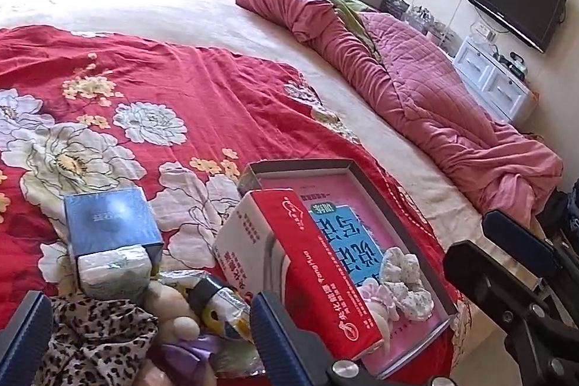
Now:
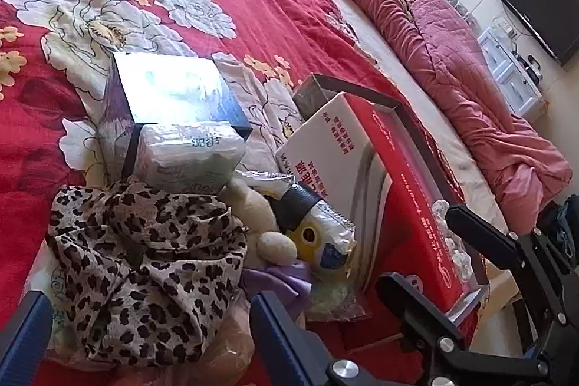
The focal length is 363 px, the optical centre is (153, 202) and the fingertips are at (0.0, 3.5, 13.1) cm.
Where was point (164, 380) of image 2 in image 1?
out of view
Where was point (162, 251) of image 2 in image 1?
[92, 339]
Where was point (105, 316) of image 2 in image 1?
[59, 379]
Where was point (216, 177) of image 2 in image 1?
[135, 284]
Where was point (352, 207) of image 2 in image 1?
[263, 285]
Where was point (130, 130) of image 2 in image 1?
[75, 257]
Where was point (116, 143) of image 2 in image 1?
[72, 264]
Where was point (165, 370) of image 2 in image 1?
out of view
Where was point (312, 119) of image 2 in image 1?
[230, 218]
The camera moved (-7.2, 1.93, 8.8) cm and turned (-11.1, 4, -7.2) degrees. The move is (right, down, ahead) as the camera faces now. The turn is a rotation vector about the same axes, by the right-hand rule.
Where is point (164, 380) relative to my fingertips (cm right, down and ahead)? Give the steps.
Match in image 1: out of view, so can't triangulate
Depth ≈ 14.1 cm
Right of the camera ≈ 0.4 cm
Down from the camera ≈ 7.6 cm
From the fingertips = (right, down, depth) − fingertips = (0.4, 7.6, 14.1) − (0.0, 3.5, 13.1) = (0.4, 4.1, 1.0) cm
Between the fingers? no
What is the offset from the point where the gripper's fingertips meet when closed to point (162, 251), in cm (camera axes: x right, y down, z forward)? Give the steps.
Match in image 1: (92, 339)
Lens distortion: small
With the camera's turn undone = (92, 339) rotated by (11.1, -4, 7.2) degrees = (57, 255)
Parallax in x = 57 − 162 = -105 px
Pixels from centre = 57 − 153 = -96 px
Depth = (focal length × move right − pixels from centre × move ahead) / parallax = (363 × (-7.2) − (-96) × 8.8) / (-105) = (-2613.6 − (-844.8)) / (-105) = -1768.8 / (-105) = 16.8 cm
Right of the camera = (x − centre x) × depth / focal length = (162 − 153) × 16.8 / 363 = 0.4 cm
Down from the camera = (y − centre y) × depth / focal length = (251 − 202) × 16.8 / 363 = 2.3 cm
From the fingertips = (right, down, depth) − fingertips = (0.4, 2.3, 16.8) − (0.0, 3.5, 13.1) = (0.4, -1.2, 3.7) cm
Between the fingers? no
